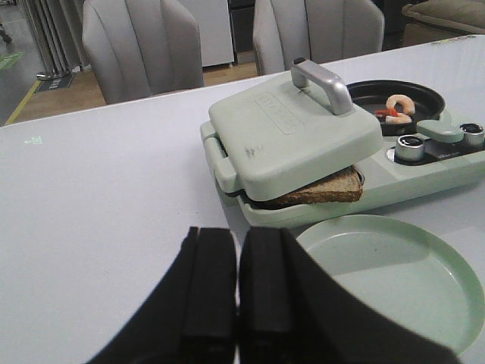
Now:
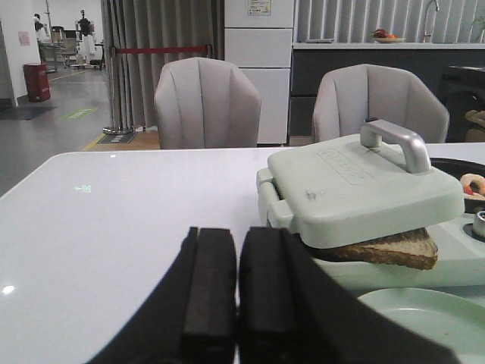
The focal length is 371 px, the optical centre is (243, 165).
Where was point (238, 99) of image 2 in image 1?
[174, 28]
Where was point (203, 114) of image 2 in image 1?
[140, 50]
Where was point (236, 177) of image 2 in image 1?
[183, 127]
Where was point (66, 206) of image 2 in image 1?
[17, 189]
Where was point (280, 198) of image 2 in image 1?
[225, 153]
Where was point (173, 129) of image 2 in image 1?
[110, 71]
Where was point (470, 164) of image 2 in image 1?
[396, 82]
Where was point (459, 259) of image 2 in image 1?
[382, 186]
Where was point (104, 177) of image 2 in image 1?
[49, 149]
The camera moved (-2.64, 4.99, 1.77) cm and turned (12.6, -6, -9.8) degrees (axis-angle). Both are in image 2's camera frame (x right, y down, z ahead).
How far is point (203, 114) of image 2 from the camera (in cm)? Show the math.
In image 1: (140, 50)
Lens distortion: small
Corrected for the turn = (140, 50) rotated by (-12.6, 6, 9.8) degrees = (197, 125)
Disparity in y = 125 − 114 = 11 px
Pixels from centre = 125 − 165 = -40 px
Depth = (focal length × move down − pixels from centre × move ahead) ÷ disparity = (371 × 4.99 − (-40) × 1.77) ÷ 11 = (1851.29 − (-70.8)) ÷ 11 = 1922.09 ÷ 11 = 174.7 cm
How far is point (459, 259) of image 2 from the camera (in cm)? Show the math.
In image 1: (382, 186)
Lens distortion: small
Corrected for the turn = (382, 186) rotated by (-12.6, 6, 9.8) degrees = (422, 303)
Disparity in y = 303 − 259 = 44 px
Pixels from centre = 303 − 165 = 138 px
Depth = (focal length × move down − pixels from centre × move ahead) ÷ disparity = (371 × 4.99 − 138 × 1.77) ÷ 44 = (1851.29 − 244.26) ÷ 44 = 1607.03 ÷ 44 = 36.5 cm
